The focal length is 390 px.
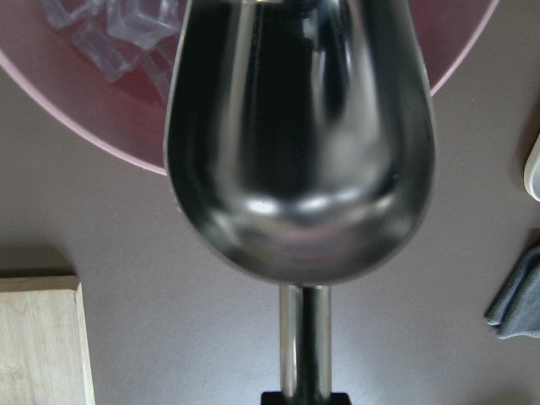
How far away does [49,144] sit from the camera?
0.230 metres

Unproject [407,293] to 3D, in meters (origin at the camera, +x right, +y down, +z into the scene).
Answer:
(0.127, 0.086, 0.365)

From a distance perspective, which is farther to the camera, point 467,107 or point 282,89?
point 467,107

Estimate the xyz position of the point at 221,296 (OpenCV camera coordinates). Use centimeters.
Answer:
(-4.0, 7.6, 31.2)

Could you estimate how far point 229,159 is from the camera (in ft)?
0.289

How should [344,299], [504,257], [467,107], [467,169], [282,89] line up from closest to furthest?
[282,89] < [467,107] < [467,169] < [344,299] < [504,257]

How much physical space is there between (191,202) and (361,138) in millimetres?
44

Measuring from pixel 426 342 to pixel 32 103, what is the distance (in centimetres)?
40.5

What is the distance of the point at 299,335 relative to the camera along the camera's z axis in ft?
0.351

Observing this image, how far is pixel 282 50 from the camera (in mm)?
79

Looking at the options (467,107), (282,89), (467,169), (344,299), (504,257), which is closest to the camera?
(282,89)

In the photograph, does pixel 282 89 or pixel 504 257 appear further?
pixel 504 257

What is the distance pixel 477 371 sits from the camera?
1.495ft

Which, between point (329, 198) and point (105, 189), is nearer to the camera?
point (329, 198)

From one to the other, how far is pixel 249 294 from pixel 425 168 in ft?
0.797

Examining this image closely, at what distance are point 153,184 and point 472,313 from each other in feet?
1.134

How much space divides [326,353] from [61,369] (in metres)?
0.256

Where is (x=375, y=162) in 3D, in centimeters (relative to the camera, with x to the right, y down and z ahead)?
(2.4, -0.9, 8.9)

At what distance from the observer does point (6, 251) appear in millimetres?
252

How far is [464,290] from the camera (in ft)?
1.259

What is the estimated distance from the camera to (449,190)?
32.2 cm

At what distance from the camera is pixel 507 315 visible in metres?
0.407

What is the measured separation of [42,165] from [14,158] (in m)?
0.015
